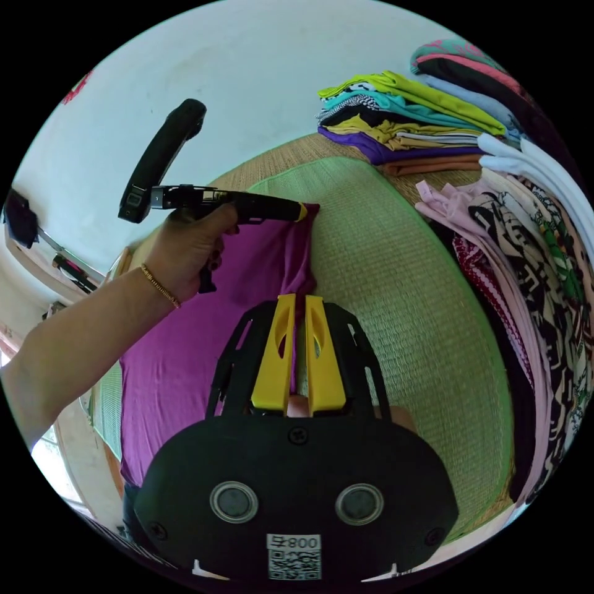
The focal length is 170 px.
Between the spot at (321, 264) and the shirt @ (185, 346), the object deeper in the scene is the shirt @ (185, 346).
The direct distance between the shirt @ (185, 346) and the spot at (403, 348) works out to 0.397 metres.
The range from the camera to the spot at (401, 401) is 0.166 metres.
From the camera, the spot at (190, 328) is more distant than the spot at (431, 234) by 0.108 metres.
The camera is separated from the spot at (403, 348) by 0.190 metres.
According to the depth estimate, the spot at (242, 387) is 0.063 metres from the camera.
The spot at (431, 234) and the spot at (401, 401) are 0.257 metres apart.
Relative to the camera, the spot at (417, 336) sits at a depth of 0.188 metres.
